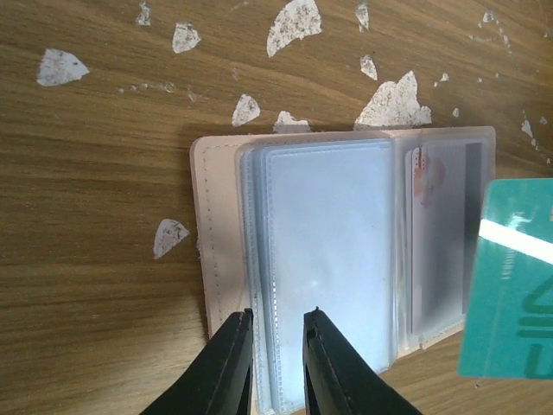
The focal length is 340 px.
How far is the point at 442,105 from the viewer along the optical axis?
157 millimetres

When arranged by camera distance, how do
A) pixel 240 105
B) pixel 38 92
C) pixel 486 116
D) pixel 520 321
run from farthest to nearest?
pixel 486 116, pixel 520 321, pixel 240 105, pixel 38 92

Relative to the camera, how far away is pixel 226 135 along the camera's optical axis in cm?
10.8

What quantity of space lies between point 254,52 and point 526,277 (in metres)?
0.127

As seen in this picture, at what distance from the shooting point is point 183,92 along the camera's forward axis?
0.100 metres

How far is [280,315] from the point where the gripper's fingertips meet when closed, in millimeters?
21

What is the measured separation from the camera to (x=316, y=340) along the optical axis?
7.7 cm

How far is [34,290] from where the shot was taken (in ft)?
0.288

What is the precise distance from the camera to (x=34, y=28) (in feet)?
0.268

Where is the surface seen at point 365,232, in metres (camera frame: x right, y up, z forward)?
(0.035, -0.008, 0.131)

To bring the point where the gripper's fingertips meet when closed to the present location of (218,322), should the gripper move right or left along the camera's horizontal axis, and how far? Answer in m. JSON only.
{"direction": "left", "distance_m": 0.019}

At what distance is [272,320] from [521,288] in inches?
3.74

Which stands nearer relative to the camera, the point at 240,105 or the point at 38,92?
the point at 38,92

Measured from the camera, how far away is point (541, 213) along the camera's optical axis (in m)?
0.116

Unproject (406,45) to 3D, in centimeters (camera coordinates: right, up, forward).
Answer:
(5.5, 7.0, 14.1)

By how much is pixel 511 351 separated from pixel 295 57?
14.3 centimetres

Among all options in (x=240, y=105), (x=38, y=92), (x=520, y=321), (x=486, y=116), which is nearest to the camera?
(x=38, y=92)

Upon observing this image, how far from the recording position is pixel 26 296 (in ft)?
0.285

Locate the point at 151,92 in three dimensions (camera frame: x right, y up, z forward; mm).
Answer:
(-35, 34, 96)

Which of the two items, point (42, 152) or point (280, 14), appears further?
point (280, 14)

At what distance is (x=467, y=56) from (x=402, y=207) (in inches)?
3.33

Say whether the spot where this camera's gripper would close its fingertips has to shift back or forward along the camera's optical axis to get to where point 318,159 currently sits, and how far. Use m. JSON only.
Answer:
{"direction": "forward", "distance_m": 0.020}

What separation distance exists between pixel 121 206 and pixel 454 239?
14.5cm

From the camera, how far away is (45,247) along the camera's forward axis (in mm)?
88

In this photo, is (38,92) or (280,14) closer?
(38,92)

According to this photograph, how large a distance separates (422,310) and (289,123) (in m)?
0.107

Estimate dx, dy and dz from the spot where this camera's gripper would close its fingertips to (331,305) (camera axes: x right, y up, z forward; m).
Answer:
(0.020, -0.001, 0.032)
